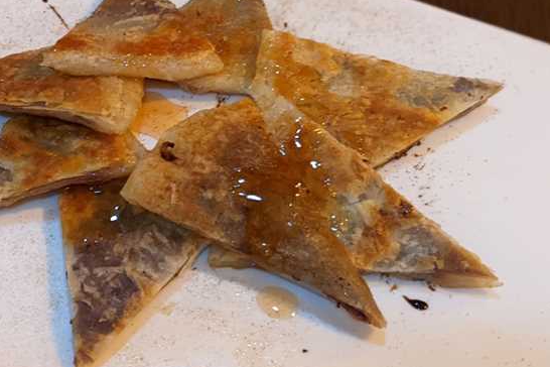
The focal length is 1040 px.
depth of the fried pastry triangle @ (371, 212): 32 cm.
depth reading for point (235, 228): 31 cm.
point (17, 99) range from camera: 34 cm.
farther item, point (305, 202) vs point (355, 8): Point (355, 8).
est. distance point (355, 8) to the fried pastry triangle @ (371, 212): 10 cm.
